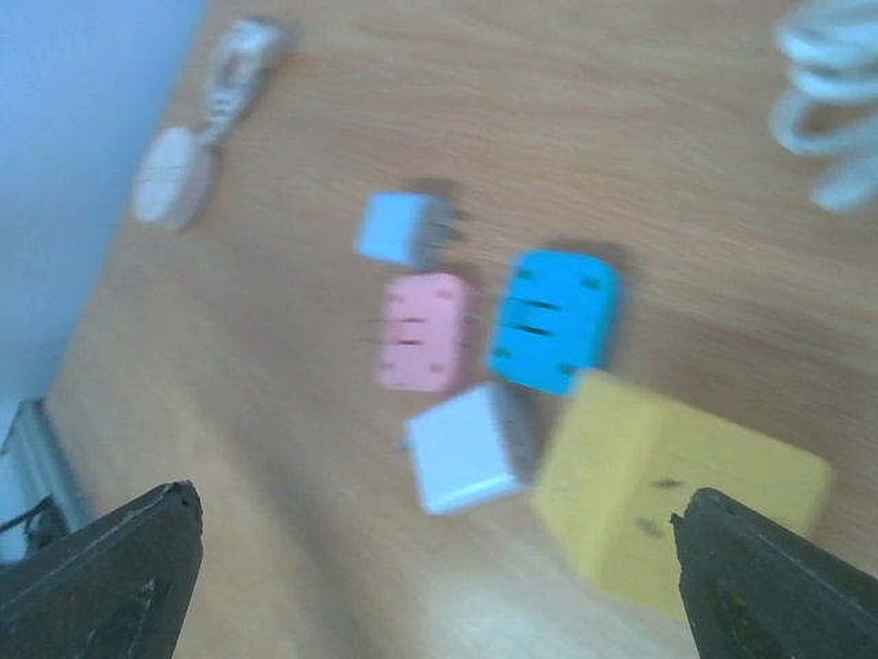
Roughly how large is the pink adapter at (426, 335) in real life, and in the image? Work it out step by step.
Actual size ≈ 6.4 cm
Edges: (422, 390), (431, 273)
Size in pixels = sqrt((431 - 422)^2 + (390 - 273)^2) = 117 px
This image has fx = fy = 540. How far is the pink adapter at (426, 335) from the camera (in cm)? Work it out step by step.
Distance = focal length * actual size / size in pixels = 540 * 6.4 / 117 = 29.5 cm
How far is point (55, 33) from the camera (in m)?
0.597
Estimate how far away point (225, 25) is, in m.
0.592
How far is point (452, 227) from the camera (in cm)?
32.0
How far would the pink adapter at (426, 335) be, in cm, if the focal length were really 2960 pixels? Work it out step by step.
Distance = focal length * actual size / size in pixels = 2960 * 6.4 / 117 = 161.9 cm
